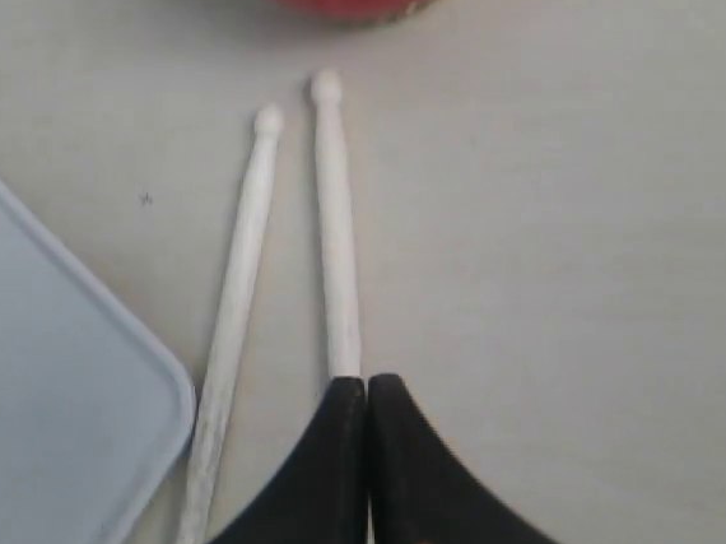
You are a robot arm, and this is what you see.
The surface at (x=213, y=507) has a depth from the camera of 0.295 metres.
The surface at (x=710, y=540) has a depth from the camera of 0.209 metres.
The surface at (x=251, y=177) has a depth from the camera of 0.299 metres.
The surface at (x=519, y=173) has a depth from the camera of 0.244 metres.
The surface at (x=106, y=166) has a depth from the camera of 0.344 metres.
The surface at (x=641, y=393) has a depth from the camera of 0.220 metres.
